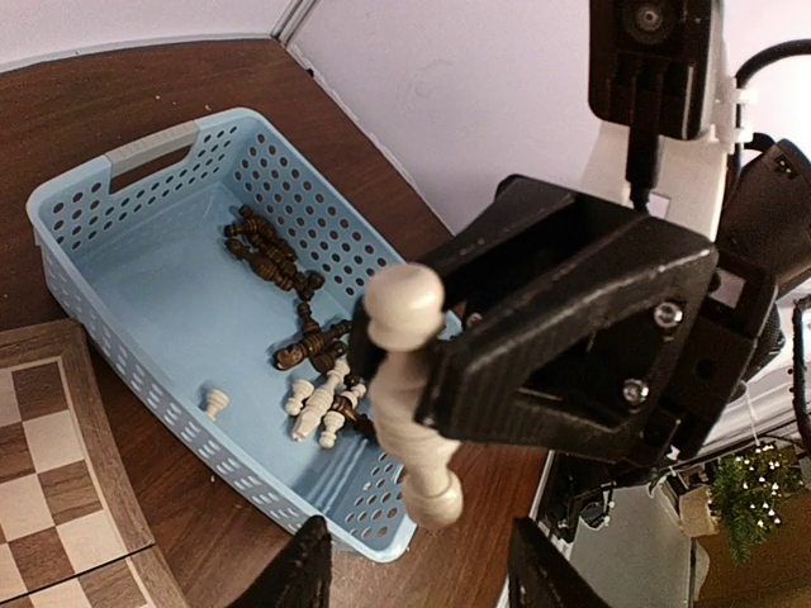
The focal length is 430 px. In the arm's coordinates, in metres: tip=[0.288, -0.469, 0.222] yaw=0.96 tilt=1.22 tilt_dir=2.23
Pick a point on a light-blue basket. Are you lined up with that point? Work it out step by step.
Light-blue basket: at (179, 316)
Where the gripper would land, going straight down: (421, 537)
Error right in the picture ≈ -0.069 m
Error up in the picture ≈ 0.158 m
Picture right, in the arm's axes = (cos(yaw), sin(yaw)) = (cos(0.96), sin(0.96)) = (0.574, 0.819)
Picture up, in the arm's axes = (-sin(yaw), cos(yaw)) = (-0.819, 0.574)
Move = error right × picture right + error up × picture up = -0.069 × (0.574, 0.819) + 0.158 × (-0.819, 0.574) = (-0.169, 0.034) m
New position = tip + move = (0.288, -0.469) + (-0.169, 0.034) = (0.119, -0.435) m
Distance to move = √((-0.169)² + 0.034²) = 0.172 m
Lined up (within 0.02 m)? 0.172 ≥ 0.02, so no
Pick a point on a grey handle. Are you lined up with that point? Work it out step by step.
Grey handle: at (165, 142)
Where the gripper would land, going straight down: (421, 537)
Error right in the picture ≈ -0.132 m
Error up in the picture ≈ 0.222 m
Picture right, in the arm's axes = (cos(yaw), sin(yaw)) = (cos(0.96), sin(0.96)) = (0.574, 0.819)
Picture up, in the arm's axes = (-sin(yaw), cos(yaw)) = (-0.819, 0.574)
Move = error right × picture right + error up × picture up = -0.132 × (0.574, 0.819) + 0.222 × (-0.819, 0.574) = (-0.258, 0.019) m
New position = tip + move = (0.288, -0.469) + (-0.258, 0.019) = (0.030, -0.450) m
Distance to move = √((-0.258)² + 0.019²) = 0.259 m
Lined up (within 0.02 m)? 0.259 ≥ 0.02, so no
